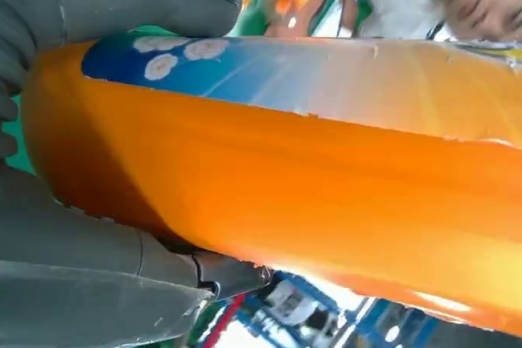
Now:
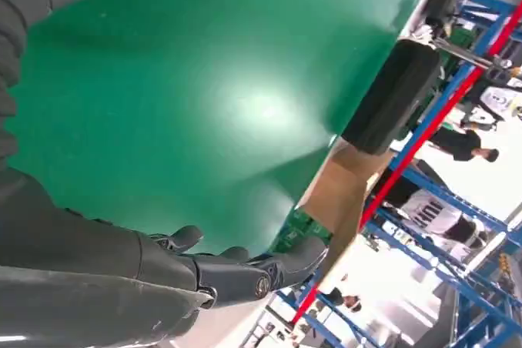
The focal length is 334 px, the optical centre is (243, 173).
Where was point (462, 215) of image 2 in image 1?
[318, 305]
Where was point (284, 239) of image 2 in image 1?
hidden
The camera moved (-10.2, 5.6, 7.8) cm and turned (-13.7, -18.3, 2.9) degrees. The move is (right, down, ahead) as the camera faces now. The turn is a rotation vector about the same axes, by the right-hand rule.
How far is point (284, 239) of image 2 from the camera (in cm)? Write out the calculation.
In image 1: hidden, so can't triangulate
Depth by eye ≈ 264.3 cm
